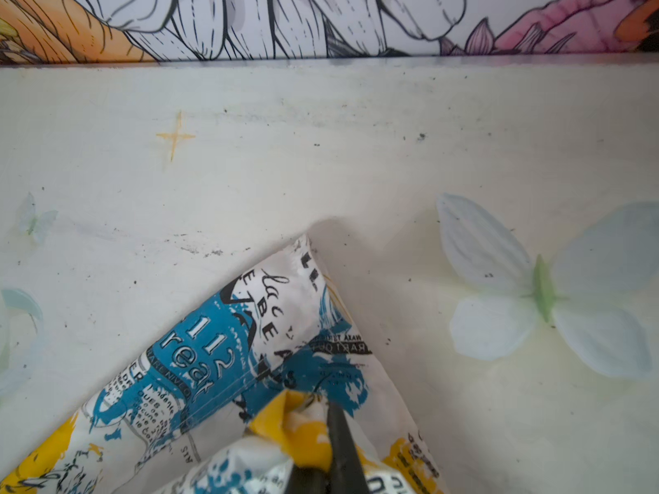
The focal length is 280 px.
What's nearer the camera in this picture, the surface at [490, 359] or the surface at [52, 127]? The surface at [490, 359].
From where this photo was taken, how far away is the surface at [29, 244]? 22.9 centimeters.
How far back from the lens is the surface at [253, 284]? 16.4 centimeters.
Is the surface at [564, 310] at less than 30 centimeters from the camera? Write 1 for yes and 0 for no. 1
